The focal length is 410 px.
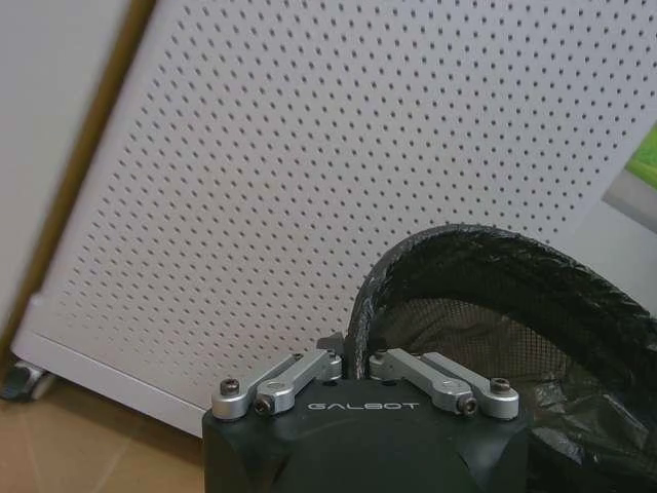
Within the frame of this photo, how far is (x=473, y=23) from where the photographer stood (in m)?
0.488

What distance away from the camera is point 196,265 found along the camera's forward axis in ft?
1.889

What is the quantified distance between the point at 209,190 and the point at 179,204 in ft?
0.157

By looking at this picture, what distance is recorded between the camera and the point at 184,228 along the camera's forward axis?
559 mm

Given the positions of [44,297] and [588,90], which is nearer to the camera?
[588,90]

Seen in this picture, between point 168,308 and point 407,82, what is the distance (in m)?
0.454

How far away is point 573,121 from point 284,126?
371 millimetres

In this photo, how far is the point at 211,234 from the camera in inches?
22.15

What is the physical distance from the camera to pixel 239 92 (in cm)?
50.9

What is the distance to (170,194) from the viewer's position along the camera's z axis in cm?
54.5

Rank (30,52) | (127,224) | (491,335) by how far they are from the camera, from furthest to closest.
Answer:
(127,224) → (30,52) → (491,335)

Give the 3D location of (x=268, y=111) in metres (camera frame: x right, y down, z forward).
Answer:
(-0.078, -0.181, 0.515)

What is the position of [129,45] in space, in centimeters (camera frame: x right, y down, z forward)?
(-24.7, -25.7, 49.7)

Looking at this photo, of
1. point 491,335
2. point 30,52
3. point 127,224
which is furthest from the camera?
point 127,224

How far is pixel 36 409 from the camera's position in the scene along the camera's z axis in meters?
0.602

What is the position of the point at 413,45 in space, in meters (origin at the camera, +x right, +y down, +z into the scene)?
(0.103, -0.256, 0.496)

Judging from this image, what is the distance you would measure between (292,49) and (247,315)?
0.366 metres

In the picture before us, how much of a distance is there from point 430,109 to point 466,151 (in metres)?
0.073

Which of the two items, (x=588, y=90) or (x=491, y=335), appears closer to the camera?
(x=491, y=335)

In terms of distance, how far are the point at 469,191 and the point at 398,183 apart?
9.8 cm

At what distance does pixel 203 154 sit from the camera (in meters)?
0.530

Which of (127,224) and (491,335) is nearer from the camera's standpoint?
(491,335)

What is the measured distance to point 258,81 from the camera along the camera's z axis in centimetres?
50.5
